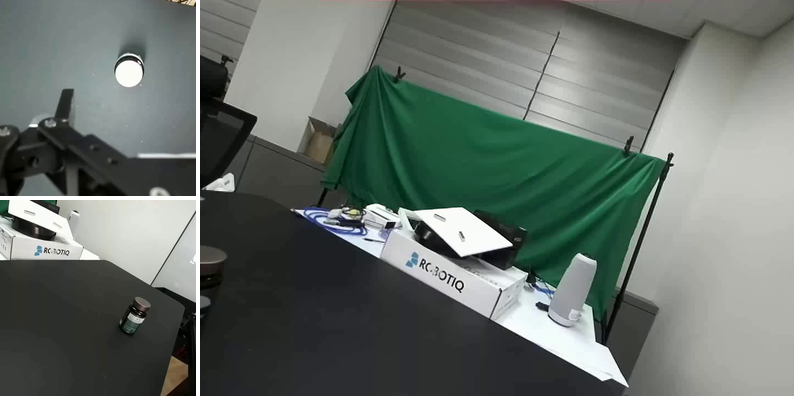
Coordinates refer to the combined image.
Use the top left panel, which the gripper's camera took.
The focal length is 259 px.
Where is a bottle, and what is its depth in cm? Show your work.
Position in the image: (129, 74)
Edges: (114, 67), (144, 73)
Apparent size = √((144 − 114)² + (73 − 67)²) = 31 px
Actual size ≈ 6.0 cm
Depth = focal length × actual size / apparent size = 259 × 6.0 / 31 = 50.1 cm
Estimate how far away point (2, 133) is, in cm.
10.4
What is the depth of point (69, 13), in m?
0.630
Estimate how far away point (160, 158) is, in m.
0.097
